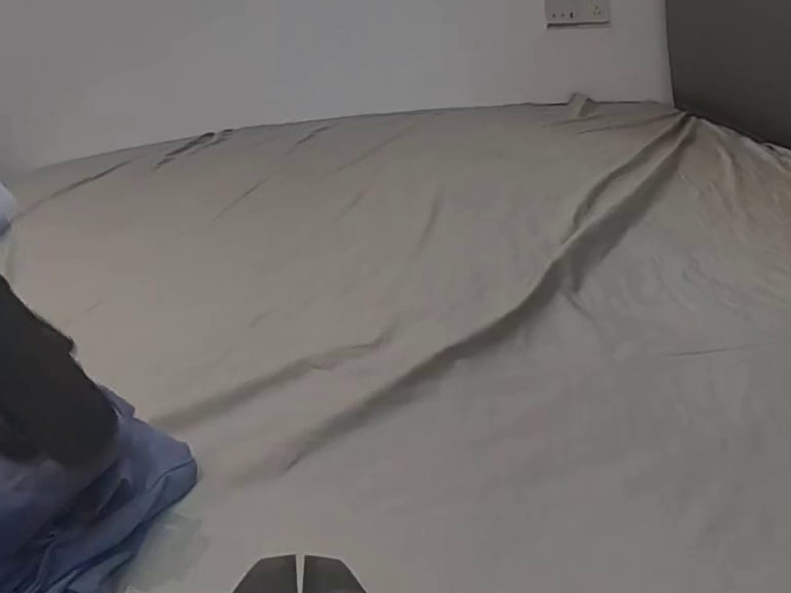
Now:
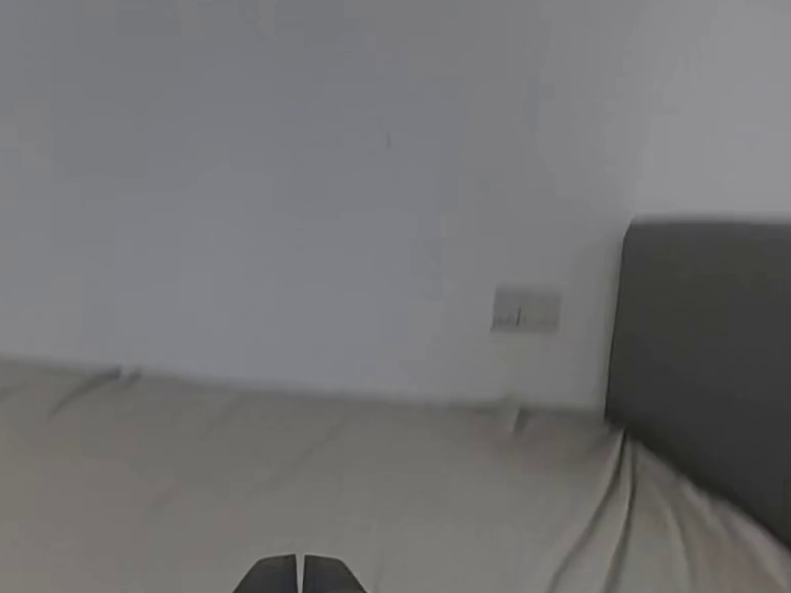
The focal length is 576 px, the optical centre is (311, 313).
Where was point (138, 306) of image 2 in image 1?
[216, 73]
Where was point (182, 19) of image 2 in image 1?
out of view
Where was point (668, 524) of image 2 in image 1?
[721, 157]
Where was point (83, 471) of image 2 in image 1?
[185, 190]
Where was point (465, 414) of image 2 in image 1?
[532, 110]
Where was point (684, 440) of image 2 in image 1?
[738, 101]
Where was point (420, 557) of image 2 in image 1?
[478, 185]
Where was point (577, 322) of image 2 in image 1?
[629, 17]
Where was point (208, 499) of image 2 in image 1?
[293, 181]
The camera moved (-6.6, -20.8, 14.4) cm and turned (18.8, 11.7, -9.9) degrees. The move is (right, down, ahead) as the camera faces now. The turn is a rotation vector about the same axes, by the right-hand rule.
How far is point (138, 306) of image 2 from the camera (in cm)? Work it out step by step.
In image 1: (216, 73)
Lens distortion: too large to triangulate
Depth by eye ≈ 144.8 cm
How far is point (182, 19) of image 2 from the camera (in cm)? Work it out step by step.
In image 1: out of view, so can't triangulate
Depth by eye ≈ 133.1 cm
